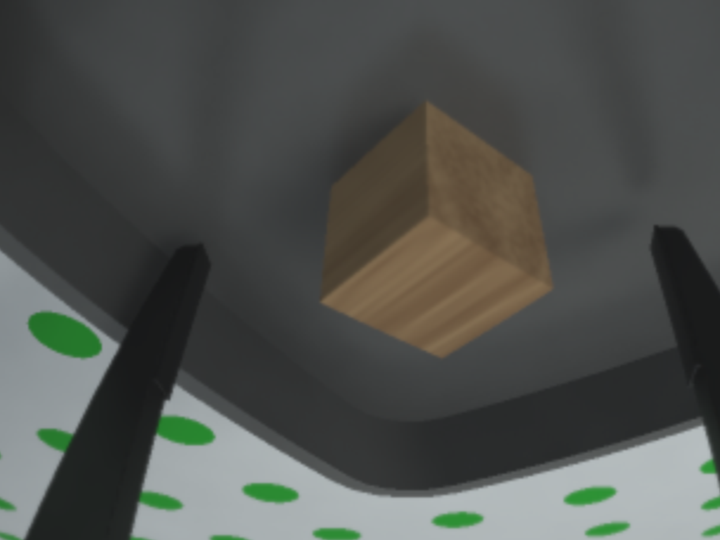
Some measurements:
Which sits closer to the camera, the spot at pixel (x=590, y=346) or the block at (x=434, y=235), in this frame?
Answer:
block at (x=434, y=235)
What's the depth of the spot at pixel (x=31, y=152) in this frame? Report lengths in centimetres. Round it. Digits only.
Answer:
11
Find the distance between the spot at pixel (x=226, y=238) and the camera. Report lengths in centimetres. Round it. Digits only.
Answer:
13
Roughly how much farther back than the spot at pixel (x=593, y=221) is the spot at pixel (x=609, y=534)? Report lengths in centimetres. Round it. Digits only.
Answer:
16
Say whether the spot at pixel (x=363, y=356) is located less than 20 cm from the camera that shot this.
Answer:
yep
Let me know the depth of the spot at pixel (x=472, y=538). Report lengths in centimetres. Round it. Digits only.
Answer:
28
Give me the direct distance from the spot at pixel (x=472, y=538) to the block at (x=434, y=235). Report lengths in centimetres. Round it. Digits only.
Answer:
23
